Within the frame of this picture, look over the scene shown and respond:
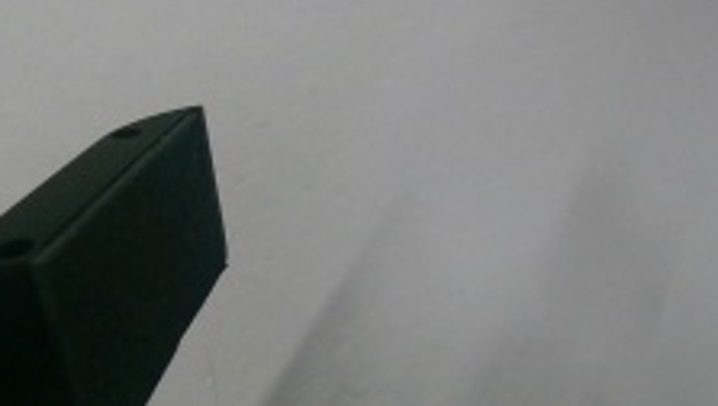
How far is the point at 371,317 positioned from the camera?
135mm

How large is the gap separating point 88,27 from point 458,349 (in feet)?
0.402

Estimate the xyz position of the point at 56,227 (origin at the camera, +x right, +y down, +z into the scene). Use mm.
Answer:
(-29, 2, 73)

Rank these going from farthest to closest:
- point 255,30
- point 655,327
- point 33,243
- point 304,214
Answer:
point 255,30, point 304,214, point 655,327, point 33,243

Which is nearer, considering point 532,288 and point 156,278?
point 156,278

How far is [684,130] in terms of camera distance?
148 mm

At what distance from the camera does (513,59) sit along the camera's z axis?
16.3cm

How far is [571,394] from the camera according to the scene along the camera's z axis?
123 mm

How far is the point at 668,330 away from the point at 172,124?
0.310ft

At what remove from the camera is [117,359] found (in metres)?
0.080

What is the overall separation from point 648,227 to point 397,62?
6.9 centimetres

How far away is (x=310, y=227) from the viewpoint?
14.6 cm

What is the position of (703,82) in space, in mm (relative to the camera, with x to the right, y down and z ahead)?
(81, -28, 154)

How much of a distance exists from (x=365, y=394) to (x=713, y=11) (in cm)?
12.6

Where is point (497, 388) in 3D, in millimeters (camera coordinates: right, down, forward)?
(25, 33, 125)

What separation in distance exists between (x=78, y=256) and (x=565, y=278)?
9.1cm

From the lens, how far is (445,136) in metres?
0.154

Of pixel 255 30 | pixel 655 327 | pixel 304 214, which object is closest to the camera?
pixel 655 327

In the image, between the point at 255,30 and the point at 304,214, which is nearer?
the point at 304,214

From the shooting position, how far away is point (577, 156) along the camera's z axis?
0.148 metres

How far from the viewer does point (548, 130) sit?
152mm

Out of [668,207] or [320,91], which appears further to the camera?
[320,91]

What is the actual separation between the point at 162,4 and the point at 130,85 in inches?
1.04
